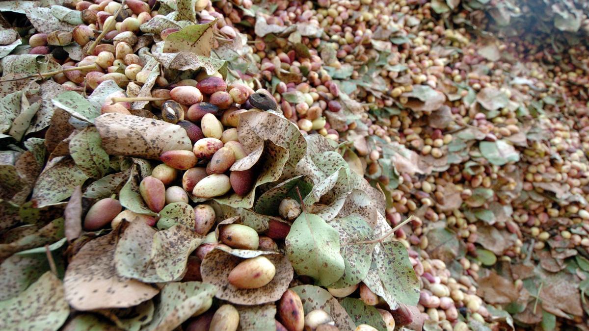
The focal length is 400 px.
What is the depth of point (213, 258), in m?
0.184
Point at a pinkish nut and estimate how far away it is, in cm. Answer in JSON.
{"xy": [179, 159], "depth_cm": 20.8}
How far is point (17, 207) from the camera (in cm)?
19.0
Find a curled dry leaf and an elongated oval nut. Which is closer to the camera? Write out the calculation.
Curled dry leaf: pixel (140, 136), depth ≈ 20.6 cm
Elongated oval nut: pixel (253, 273), depth ≈ 18.0 cm
Compare the depths: 18.0 < 20.6
Closer: elongated oval nut
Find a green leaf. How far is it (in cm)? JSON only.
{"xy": [154, 252], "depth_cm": 17.4}
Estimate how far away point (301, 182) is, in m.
0.222
